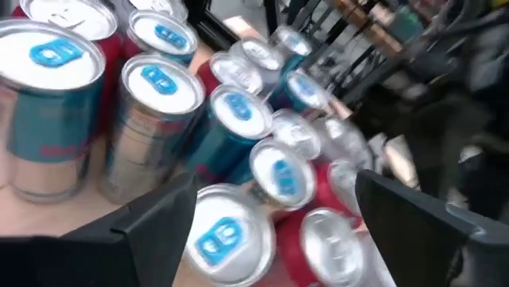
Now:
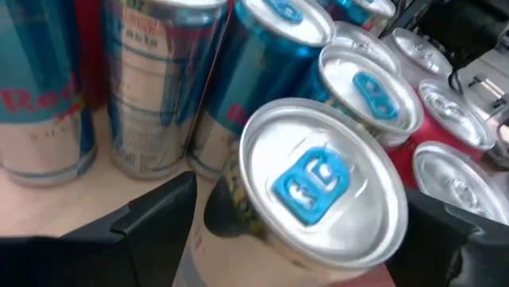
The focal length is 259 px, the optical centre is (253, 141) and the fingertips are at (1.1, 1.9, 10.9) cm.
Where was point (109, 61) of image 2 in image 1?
[114, 130]
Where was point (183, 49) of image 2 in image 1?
[166, 132]
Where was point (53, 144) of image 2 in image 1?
[59, 176]
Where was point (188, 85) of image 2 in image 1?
[166, 149]
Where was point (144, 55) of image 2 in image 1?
[140, 133]
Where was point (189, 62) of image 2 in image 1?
[169, 138]
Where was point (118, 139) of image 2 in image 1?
[108, 174]
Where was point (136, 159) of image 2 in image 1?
[119, 190]
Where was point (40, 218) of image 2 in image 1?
[35, 226]
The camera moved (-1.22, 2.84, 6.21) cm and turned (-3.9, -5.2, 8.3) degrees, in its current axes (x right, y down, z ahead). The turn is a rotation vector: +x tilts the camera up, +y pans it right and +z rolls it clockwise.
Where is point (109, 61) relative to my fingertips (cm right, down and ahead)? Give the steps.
In image 1: (114, 130)
Lens distortion: small
Without the rotation = (114, 130) rotated by (3.9, 5.2, -8.3) degrees = (141, 131)
Shift in y = 131 − 61 = 70 px
Pixels from centre = 131 − 141 = -10 px
Depth = (focal length × move down − pixels from centre × move ahead) ÷ shift = (259 × 2.84 − (-10) × 6.21) ÷ 70 = (735.56 − (-62.1)) ÷ 70 = 797.66 ÷ 70 = 11.4 cm
Right of the camera = (x − centre x) × depth ÷ focal length = (109 − 253) × 11.4 ÷ 259 = -6.3 cm
Down from the camera = (y − centre y) × depth ÷ focal length = (61 − 141) × 11.4 ÷ 259 = -3.5 cm
From the fingertips = (right, down, depth) − fingertips = (-6.3, -3.5, 11.4) − (1.1, 1.9, 10.9) = (-7.4, -5.4, 0.5) cm
Between the fingers? no
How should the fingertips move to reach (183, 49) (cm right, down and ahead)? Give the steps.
In image 1: (166, 132)
Lens distortion: small
Without the rotation = (166, 132) rotated by (3.9, 5.2, -8.3) degrees = (190, 126)
Shift in y = 126 − 49 = 77 px
Pixels from centre = 126 − 141 = -15 px
Depth = (focal length × move down − pixels from centre × move ahead) ÷ shift = (259 × 2.84 − (-15) × 6.21) ÷ 77 = (735.56 − (-93.15)) ÷ 77 = 828.71 ÷ 77 = 10.8 cm
Right of the camera = (x − centre x) × depth ÷ focal length = (183 − 253) × 10.8 ÷ 259 = -2.9 cm
Down from the camera = (y − centre y) × depth ÷ focal length = (49 − 141) × 10.8 ÷ 259 = -3.8 cm
From the fingertips = (right, down, depth) − fingertips = (-2.9, -3.8, 10.8) − (1.1, 1.9, 10.9) = (-4.0, -5.7, -0.1) cm
Between the fingers? no
